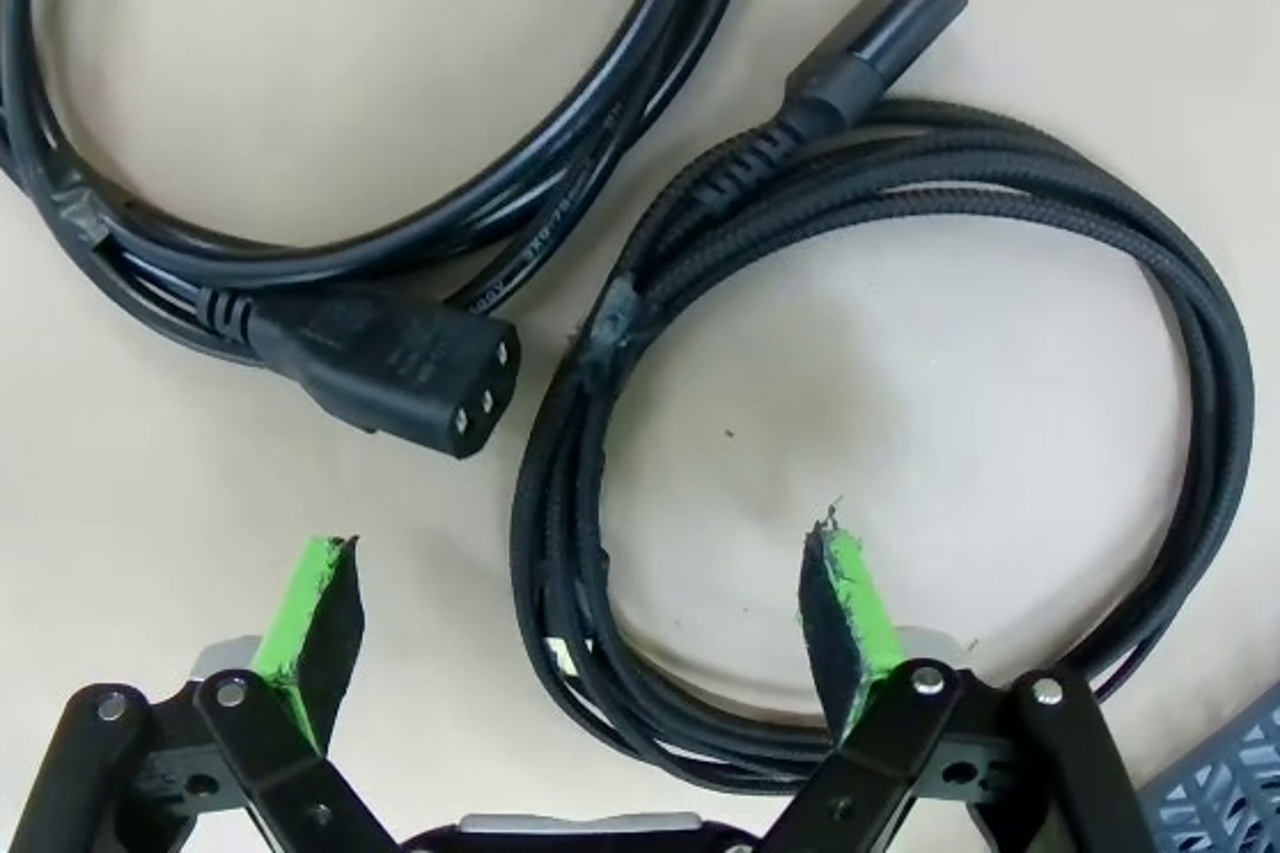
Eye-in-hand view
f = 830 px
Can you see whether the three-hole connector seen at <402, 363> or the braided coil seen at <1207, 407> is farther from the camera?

In terms of distance to the camera, between the three-hole connector seen at <402, 363> and the braided coil seen at <1207, 407> the larger belongs to the braided coil.

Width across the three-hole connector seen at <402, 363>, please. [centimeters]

Measured across, the three-hole connector seen at <402, 363> comes to 2.1 cm.

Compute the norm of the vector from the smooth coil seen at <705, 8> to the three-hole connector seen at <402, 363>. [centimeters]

A string stretched from the smooth coil seen at <705, 8> to the three-hole connector seen at <402, 363> would measure 7.5 cm.

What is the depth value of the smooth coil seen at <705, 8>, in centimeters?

The distance between the lens and the smooth coil seen at <705, 8> is 13.0 cm.

